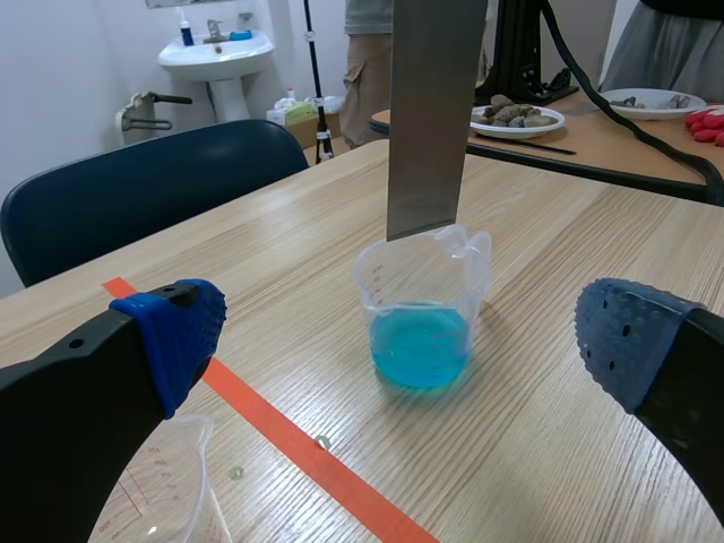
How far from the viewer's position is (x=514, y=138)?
0.74m

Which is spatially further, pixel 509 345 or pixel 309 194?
pixel 309 194

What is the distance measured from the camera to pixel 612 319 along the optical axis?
92 millimetres

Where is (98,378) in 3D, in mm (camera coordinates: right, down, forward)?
(-43, 16, 72)

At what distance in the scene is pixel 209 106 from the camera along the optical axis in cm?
246.6

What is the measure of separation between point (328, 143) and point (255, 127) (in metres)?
1.36

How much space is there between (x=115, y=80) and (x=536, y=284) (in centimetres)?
230.6

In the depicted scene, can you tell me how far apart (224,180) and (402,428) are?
1.696 ft

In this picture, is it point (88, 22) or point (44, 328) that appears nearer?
point (44, 328)

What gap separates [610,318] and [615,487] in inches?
8.71

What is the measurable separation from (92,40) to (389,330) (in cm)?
232.4

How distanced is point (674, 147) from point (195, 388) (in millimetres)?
752

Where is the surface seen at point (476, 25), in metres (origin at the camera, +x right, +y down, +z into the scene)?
(0.045, -0.102, 0.176)

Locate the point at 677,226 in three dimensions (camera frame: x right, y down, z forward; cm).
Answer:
(34.9, -6.0, 49.1)

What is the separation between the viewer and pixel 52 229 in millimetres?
545

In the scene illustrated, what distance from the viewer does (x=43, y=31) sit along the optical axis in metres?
1.79

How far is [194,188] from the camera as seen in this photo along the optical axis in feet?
2.16

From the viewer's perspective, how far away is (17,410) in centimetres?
5.9

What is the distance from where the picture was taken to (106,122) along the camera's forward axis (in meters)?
2.05

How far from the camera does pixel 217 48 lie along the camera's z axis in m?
2.22

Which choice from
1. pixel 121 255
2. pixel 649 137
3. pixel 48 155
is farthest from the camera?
pixel 48 155

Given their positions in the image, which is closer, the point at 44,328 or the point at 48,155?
the point at 44,328

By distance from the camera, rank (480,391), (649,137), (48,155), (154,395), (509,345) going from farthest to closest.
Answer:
1. (48,155)
2. (649,137)
3. (509,345)
4. (480,391)
5. (154,395)
